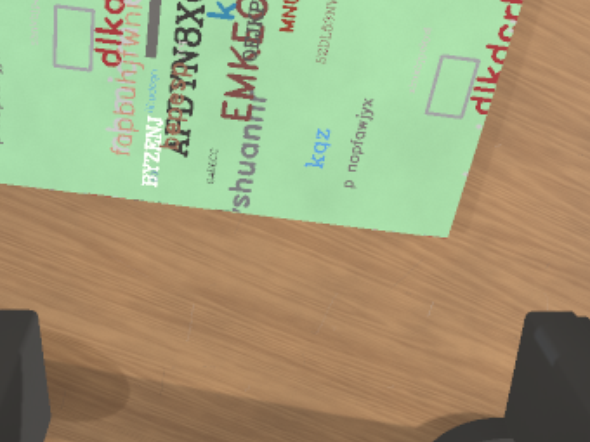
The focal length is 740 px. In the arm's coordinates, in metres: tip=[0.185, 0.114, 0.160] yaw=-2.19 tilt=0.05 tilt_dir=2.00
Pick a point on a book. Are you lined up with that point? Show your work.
Book: pixel (240, 32)
Spot straight below the gripper: (258, 22)
Error right in the picture ≈ -0.009 m
Error up in the picture ≈ -0.004 m
Picture right, in the arm's axes = (cos(yaw), sin(yaw)) = (cos(-2.19), sin(-2.19)) = (-0.580, -0.814)
Picture up, in the arm's axes = (-sin(yaw), cos(yaw)) = (0.814, -0.580)
Move = error right × picture right + error up × picture up = -0.009 × (-0.580, -0.814) + (-0.004) × (0.814, -0.580) = (0.002, 0.010) m
Goal = tip + move = (0.185, 0.114) + (0.002, 0.010) = (0.187, 0.124) m
Distance to move = √(0.002² + 0.010²) = 0.010 m
Lined up (within 0.02 m)? 0.010 < 0.02, so yes
